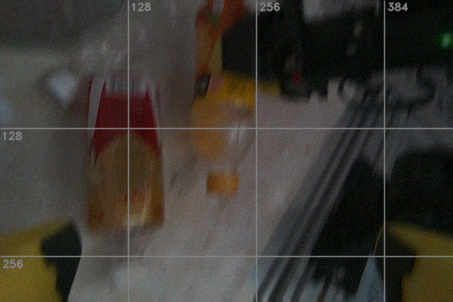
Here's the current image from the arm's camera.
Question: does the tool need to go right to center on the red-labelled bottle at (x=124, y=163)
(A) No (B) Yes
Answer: (A)

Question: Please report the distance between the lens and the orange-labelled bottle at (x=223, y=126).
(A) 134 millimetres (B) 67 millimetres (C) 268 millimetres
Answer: (C)

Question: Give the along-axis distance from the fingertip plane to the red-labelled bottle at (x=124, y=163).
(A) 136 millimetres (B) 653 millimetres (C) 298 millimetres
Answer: (A)

